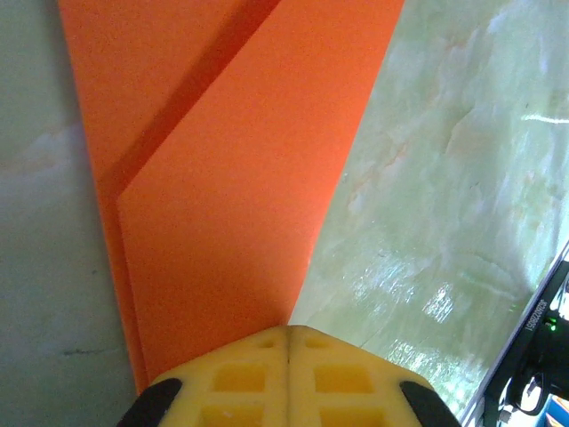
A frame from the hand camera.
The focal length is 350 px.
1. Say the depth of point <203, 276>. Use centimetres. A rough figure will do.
7
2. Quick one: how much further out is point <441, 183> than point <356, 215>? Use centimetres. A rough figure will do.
3
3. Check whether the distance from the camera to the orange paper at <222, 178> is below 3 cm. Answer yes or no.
No.
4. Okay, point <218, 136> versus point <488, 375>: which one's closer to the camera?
point <218, 136>
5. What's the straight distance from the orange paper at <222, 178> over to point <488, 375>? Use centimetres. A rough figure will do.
31
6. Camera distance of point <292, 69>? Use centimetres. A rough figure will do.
7
